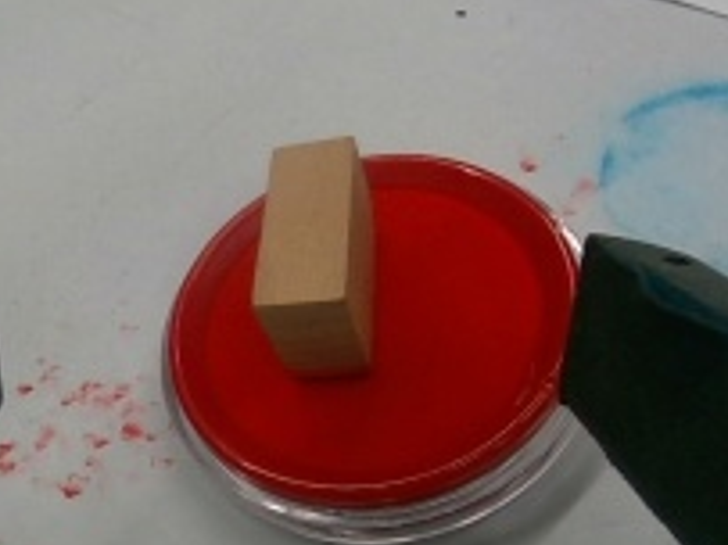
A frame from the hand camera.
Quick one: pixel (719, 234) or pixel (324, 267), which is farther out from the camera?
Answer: pixel (719, 234)
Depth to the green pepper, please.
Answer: green pepper not found
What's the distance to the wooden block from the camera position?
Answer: 12.3 cm
